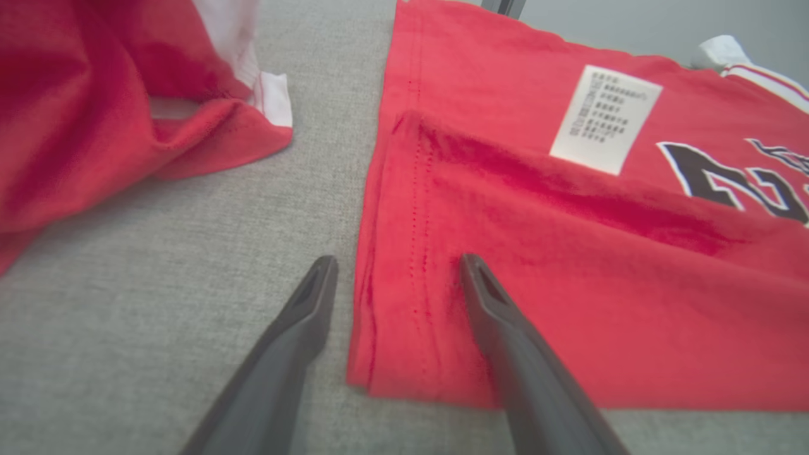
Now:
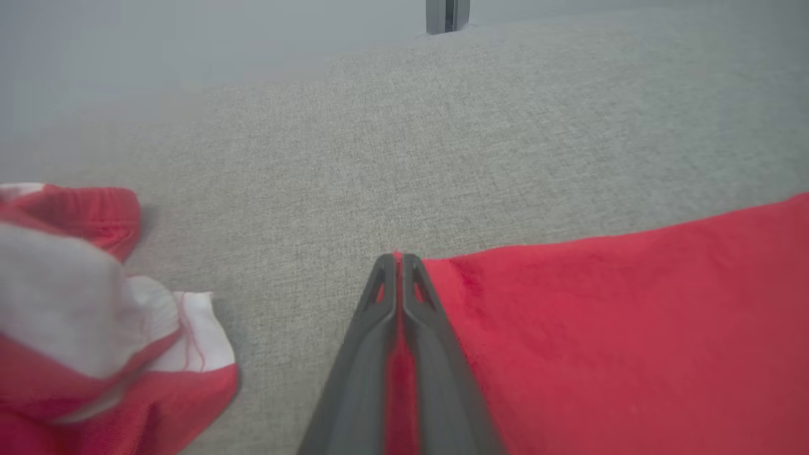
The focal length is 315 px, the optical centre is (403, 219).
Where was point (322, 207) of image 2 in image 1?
[380, 69]
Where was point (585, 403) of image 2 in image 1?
[561, 214]
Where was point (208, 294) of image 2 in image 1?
[284, 77]
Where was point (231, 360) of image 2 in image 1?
[290, 126]
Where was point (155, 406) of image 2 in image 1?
[237, 106]
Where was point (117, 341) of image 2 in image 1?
[236, 37]
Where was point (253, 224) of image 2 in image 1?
[319, 62]
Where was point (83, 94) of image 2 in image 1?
out of view
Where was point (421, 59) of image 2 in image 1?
hidden
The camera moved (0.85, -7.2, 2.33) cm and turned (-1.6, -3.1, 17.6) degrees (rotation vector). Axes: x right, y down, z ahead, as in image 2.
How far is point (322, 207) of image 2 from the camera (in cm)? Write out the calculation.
Same point in image 1: (380, 69)
Lens distortion: small
Corrected for the turn = (380, 69) rotated by (1.6, 3.1, -17.6) degrees = (351, 71)
Disparity in y = 71 - 207 = -136 px
Pixels from centre = 71 - 219 = -148 px
Depth = (focal length · move down - pixels from centre · move ahead) / disparity = (315 · (-7.2) - (-148) · 2.33) / (-136) = (-2268 - (-344.84)) / (-136) = -1923.16 / (-136) = 14.1 cm
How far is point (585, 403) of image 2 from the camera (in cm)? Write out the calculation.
Same point in image 1: (561, 214)
Lens distortion: small
Corrected for the turn = (561, 214) rotated by (1.6, 3.1, -17.6) degrees = (573, 153)
Disparity in y = 153 - 403 = -250 px
Pixels from centre = 153 - 219 = -66 px
Depth = (focal length · move down - pixels from centre · move ahead) / disparity = (315 · (-7.2) - (-66) · 2.33) / (-250) = (-2268 - (-153.78)) / (-250) = -2114.22 / (-250) = 8.5 cm
